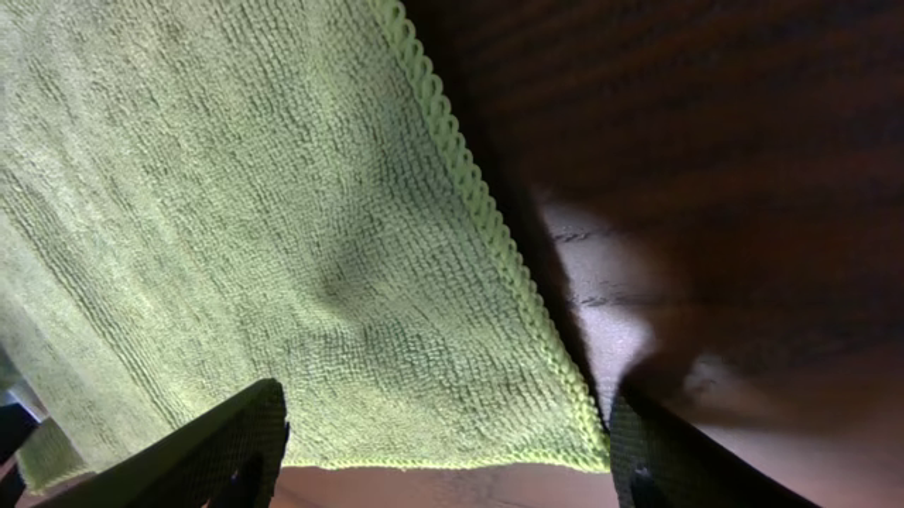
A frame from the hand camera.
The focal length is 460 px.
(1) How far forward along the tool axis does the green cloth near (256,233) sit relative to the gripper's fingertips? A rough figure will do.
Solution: 3 centimeters
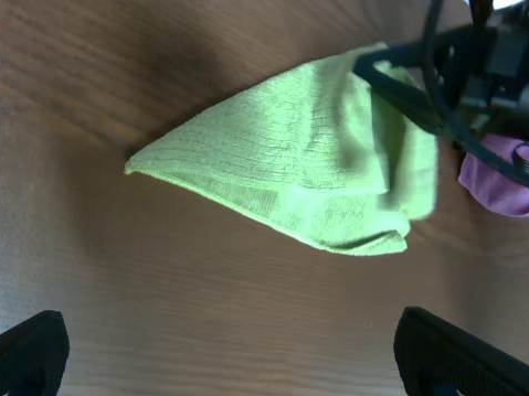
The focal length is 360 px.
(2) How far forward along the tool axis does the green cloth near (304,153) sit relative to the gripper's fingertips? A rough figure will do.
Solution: 24 centimeters
